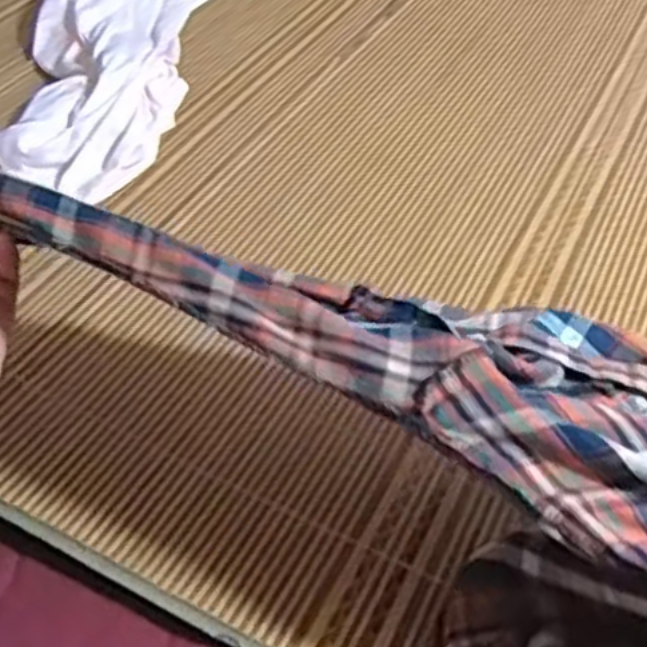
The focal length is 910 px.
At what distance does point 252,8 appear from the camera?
1005 mm

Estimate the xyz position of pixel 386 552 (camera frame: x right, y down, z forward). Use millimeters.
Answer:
(36, 127, 538)

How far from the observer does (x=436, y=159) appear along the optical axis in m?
0.85

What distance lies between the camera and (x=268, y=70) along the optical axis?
35.79 inches

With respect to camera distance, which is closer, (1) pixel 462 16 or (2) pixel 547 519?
(2) pixel 547 519

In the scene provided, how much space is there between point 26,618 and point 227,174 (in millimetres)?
419

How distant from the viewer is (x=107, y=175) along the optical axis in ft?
2.51

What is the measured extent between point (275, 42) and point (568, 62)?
12.24 inches

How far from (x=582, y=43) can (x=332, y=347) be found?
661 mm

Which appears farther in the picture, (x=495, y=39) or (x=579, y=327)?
(x=495, y=39)

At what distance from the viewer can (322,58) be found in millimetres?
927

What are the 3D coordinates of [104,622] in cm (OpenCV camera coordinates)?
(-12.1, 16.2, 53.0)

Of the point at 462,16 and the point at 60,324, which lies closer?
the point at 60,324

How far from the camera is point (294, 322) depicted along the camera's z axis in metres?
0.43

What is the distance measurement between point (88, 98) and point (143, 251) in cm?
38.9

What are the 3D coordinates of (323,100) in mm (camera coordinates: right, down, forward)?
(0, -220, 873)

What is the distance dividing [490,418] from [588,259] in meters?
0.36

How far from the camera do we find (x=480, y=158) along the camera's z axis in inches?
32.78

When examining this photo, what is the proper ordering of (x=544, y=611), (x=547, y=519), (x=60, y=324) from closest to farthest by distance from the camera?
(x=547, y=519) → (x=544, y=611) → (x=60, y=324)

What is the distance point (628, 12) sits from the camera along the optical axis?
3.186 feet

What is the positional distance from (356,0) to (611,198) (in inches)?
16.43

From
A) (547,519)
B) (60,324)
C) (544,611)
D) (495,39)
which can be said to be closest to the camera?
(547,519)

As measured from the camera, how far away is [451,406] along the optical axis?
0.41 m
